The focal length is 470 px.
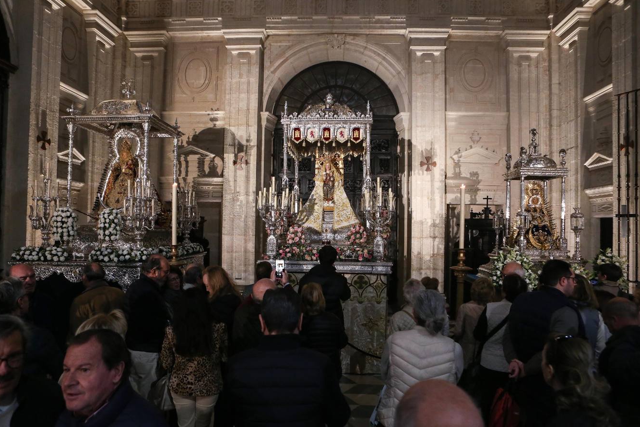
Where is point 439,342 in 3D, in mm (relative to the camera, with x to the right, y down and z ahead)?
(747, 811, 2954)

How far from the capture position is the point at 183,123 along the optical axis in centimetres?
1292

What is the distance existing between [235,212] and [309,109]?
11.9 feet

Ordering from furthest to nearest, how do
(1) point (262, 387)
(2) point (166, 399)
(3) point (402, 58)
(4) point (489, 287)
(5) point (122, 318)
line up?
1. (3) point (402, 58)
2. (4) point (489, 287)
3. (2) point (166, 399)
4. (5) point (122, 318)
5. (1) point (262, 387)

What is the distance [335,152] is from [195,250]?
3.68m

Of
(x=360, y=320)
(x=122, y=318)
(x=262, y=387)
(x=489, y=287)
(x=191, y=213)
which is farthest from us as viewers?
(x=191, y=213)

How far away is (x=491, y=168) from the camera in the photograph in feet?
40.8

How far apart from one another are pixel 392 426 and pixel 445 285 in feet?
31.4

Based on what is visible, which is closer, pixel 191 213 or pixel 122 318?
pixel 122 318

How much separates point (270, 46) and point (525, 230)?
8174 millimetres

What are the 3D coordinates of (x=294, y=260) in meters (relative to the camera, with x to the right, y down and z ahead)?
(-0.46, 0.86, 8.63)

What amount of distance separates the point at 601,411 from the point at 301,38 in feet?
40.2

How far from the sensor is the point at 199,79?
42.6 ft

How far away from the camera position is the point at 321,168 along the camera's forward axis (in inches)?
404

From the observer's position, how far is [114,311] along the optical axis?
3.25 meters

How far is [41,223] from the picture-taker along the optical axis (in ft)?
28.2

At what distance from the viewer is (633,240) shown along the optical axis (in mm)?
8825

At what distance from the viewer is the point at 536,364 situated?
10.1 feet

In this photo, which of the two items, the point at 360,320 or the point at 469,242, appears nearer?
the point at 360,320

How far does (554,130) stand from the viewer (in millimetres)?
11986

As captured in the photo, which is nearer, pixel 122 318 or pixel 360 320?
pixel 122 318

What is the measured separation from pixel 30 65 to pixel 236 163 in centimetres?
489

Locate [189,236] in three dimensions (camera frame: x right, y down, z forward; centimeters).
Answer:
(-319, 56, 1155)
